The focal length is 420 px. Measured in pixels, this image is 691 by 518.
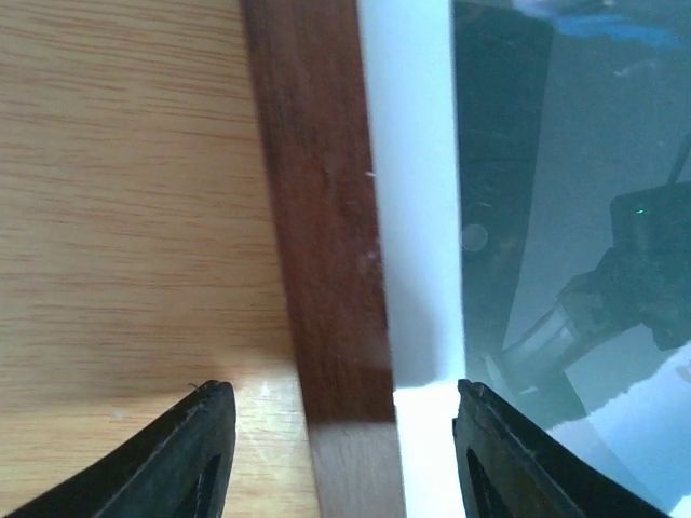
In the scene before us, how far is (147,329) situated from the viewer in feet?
0.320

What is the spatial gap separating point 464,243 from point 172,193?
70 millimetres

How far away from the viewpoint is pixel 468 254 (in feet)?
0.347

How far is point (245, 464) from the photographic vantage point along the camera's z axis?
110 mm

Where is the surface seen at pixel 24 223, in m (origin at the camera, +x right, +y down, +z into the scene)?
(-0.067, -0.007, 0.088)

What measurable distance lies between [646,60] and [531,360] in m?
0.080

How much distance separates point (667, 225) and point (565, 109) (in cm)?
4.5

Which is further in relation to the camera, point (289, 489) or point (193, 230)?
point (289, 489)

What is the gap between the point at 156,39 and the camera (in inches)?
3.32

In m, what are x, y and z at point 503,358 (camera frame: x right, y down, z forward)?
(0.044, 0.028, 0.115)

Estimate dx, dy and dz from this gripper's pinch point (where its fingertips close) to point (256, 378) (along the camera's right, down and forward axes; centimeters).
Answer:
(-2.2, -0.3, 1.0)

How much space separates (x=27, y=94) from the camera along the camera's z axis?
83 millimetres

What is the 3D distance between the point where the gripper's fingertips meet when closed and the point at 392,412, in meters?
0.011

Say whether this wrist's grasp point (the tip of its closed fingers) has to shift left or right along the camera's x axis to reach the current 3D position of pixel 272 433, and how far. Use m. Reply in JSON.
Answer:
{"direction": "left", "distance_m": 0.019}

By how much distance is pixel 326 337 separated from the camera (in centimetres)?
9.0

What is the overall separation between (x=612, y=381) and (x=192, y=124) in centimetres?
13.3

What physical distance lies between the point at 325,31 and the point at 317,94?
11 mm

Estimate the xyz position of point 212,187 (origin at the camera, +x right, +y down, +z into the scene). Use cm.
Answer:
(-2.9, -1.5, 9.3)

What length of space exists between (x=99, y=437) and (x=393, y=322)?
77mm

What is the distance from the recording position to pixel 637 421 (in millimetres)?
128

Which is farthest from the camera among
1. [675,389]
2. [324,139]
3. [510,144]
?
[675,389]

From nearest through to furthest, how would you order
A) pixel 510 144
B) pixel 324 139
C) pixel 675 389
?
pixel 324 139, pixel 510 144, pixel 675 389

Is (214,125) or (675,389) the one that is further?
(675,389)

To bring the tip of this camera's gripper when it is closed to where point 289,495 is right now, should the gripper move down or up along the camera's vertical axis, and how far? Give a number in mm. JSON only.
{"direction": "down", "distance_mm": 32}

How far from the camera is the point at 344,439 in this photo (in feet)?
0.316

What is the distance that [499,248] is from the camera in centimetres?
10.7

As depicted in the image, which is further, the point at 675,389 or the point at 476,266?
the point at 675,389
